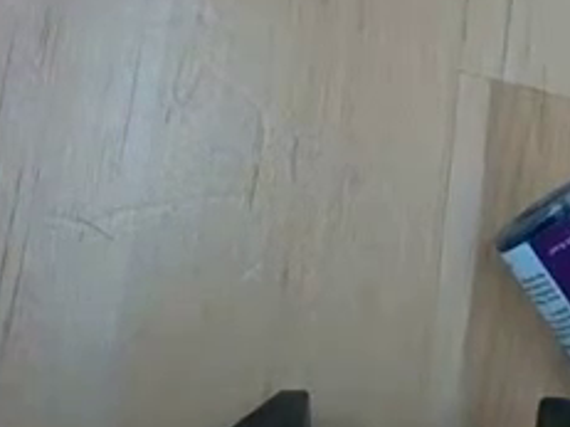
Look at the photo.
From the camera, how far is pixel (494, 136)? approximately 124mm
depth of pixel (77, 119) approximately 113mm
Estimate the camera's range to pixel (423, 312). approximately 116mm
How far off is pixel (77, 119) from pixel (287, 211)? approximately 31mm
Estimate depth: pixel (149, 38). approximately 118mm
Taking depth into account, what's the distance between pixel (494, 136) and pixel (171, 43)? approximately 50mm
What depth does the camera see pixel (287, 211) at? approximately 116mm
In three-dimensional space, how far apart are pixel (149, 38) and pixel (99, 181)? approximately 22mm
